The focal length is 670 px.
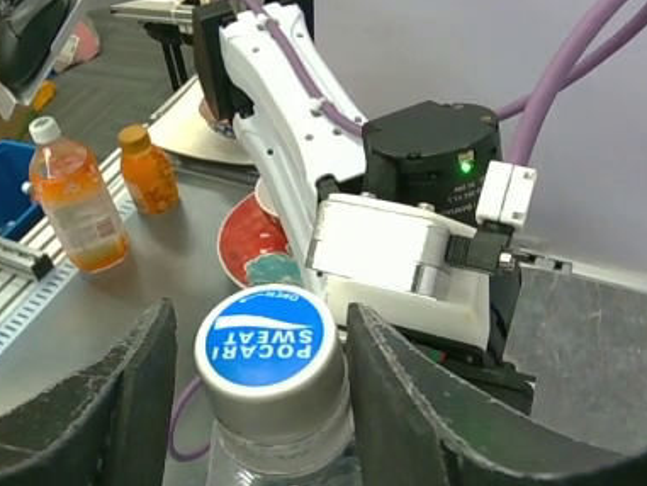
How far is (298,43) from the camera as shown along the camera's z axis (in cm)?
47.2

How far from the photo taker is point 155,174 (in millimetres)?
859

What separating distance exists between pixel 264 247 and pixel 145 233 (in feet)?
0.58

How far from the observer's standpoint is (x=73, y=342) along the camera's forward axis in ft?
2.47

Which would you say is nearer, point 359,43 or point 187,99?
point 359,43

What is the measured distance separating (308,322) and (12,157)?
186.4 cm

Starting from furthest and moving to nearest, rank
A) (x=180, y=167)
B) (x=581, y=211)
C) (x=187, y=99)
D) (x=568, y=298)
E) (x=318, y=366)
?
(x=187, y=99) > (x=180, y=167) > (x=581, y=211) > (x=568, y=298) > (x=318, y=366)

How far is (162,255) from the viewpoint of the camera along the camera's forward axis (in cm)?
83.8

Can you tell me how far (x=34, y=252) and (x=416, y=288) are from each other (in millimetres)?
751

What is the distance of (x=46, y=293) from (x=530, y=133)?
73.5 centimetres

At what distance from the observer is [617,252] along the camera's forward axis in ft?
2.62

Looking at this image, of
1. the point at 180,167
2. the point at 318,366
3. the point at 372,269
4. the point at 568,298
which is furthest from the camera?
the point at 180,167

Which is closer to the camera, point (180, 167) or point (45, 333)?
point (45, 333)

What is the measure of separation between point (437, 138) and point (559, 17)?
1.422 ft

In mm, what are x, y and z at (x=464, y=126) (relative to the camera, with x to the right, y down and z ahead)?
(60, -50, 288)

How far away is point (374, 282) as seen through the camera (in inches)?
8.05

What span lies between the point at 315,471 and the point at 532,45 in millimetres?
620

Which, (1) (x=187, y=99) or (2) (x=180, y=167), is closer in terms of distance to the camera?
(2) (x=180, y=167)

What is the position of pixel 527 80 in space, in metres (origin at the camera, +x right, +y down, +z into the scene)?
(0.209, -0.168, 0.699)

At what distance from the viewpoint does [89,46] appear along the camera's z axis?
3019 millimetres

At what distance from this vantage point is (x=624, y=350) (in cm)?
67.6

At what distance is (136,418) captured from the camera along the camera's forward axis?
0.09m

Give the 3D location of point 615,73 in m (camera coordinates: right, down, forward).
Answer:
(0.279, -0.162, 0.654)
